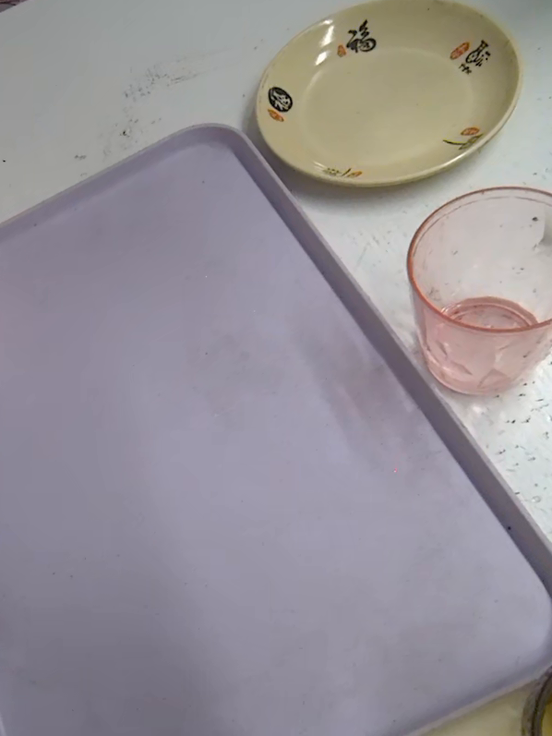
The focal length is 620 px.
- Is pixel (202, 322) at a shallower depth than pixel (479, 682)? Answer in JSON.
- {"result": false}
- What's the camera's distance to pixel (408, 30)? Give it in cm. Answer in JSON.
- {"result_cm": 45}
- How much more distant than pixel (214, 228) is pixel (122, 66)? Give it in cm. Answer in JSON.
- {"result_cm": 9}
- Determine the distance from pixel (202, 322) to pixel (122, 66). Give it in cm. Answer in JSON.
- {"result_cm": 24}
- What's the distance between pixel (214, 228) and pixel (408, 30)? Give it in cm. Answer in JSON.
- {"result_cm": 18}
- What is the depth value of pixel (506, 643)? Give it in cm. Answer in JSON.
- {"result_cm": 27}
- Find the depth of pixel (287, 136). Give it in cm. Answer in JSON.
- {"result_cm": 43}
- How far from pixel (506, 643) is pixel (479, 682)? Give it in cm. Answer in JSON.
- {"result_cm": 2}
